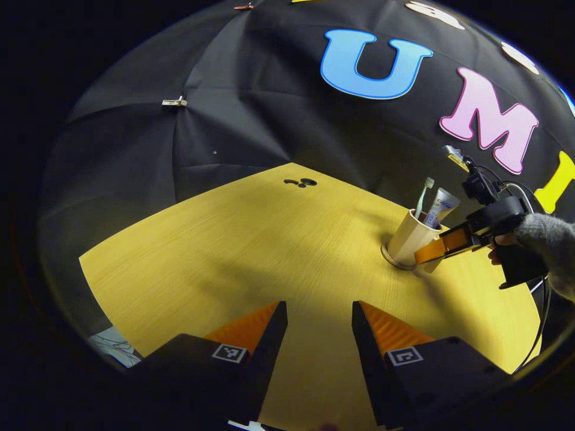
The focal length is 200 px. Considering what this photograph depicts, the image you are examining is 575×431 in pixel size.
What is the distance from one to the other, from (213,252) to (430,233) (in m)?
0.367

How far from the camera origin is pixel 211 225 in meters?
0.326

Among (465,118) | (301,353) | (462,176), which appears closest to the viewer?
(301,353)

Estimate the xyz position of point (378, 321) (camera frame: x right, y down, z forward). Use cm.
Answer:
(5.7, 8.1, 9.8)

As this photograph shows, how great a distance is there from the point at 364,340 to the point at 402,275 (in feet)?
0.865

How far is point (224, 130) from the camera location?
608 millimetres

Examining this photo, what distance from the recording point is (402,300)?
0.777 feet

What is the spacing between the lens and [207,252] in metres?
0.271

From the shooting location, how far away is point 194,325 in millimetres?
164

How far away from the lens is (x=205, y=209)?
362mm

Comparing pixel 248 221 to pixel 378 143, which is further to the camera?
pixel 378 143

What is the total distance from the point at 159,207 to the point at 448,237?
0.848 m

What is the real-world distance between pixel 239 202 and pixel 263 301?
0.847ft

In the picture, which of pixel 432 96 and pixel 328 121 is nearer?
pixel 432 96

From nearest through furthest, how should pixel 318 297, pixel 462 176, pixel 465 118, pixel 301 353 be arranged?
pixel 301 353
pixel 318 297
pixel 465 118
pixel 462 176

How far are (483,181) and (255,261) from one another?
14.58 inches

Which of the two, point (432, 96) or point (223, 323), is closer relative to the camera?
point (223, 323)

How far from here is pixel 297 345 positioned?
16.6cm

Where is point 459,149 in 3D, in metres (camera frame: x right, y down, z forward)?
(0.503, -0.240, 0.369)

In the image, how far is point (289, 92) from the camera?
0.525m

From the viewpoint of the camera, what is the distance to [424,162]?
1.530 feet

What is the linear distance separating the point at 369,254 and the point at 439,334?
0.727 ft

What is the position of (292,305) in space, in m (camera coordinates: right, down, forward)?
(0.002, 0.128, 0.218)
